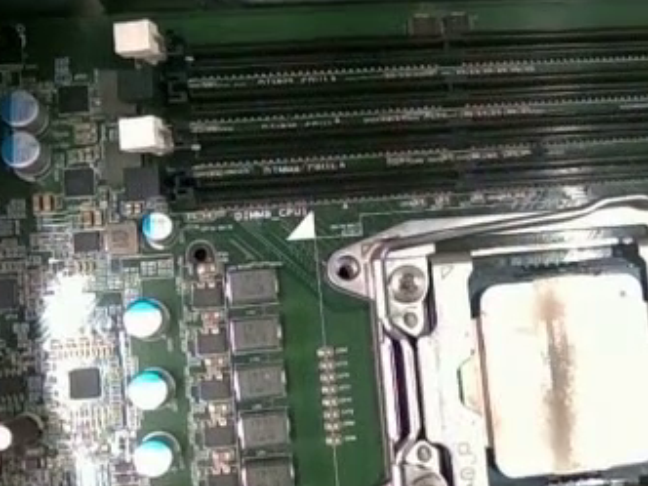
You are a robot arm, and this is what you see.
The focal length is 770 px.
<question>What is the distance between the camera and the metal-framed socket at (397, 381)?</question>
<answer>6.8 inches</answer>
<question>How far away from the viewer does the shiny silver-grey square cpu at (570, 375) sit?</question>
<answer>6.7 inches</answer>
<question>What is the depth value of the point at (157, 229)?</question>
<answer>6.7 inches</answer>
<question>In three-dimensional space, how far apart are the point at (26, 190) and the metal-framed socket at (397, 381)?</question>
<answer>3.7 inches</answer>
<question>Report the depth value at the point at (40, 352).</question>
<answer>6.8 inches</answer>
